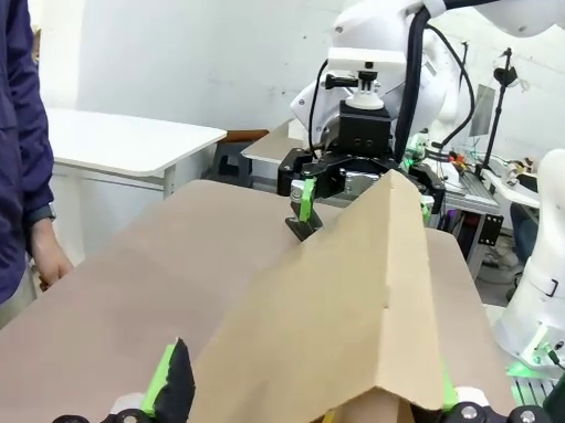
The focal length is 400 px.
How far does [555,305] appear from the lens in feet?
1.975

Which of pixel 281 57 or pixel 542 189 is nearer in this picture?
pixel 542 189

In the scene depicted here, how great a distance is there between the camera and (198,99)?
2944mm

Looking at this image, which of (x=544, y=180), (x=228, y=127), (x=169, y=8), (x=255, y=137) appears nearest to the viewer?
(x=544, y=180)

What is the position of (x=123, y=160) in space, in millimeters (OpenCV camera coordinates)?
(-402, -131, 956)

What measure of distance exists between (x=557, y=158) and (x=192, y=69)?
2584 mm

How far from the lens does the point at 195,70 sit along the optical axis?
2752mm

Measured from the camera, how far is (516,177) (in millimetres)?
1687

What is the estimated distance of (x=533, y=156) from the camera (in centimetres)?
293.6

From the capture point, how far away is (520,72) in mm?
2738

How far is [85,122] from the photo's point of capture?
4.287 ft

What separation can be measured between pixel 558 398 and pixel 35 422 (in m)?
0.740

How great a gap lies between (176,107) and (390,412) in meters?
2.587

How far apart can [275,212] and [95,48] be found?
55.69 inches

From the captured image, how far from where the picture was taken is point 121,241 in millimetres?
593

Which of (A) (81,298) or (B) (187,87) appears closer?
(A) (81,298)

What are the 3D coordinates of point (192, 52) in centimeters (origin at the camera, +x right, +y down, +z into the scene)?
(-62.7, -113.3, 264.9)

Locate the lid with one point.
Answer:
(361, 288)
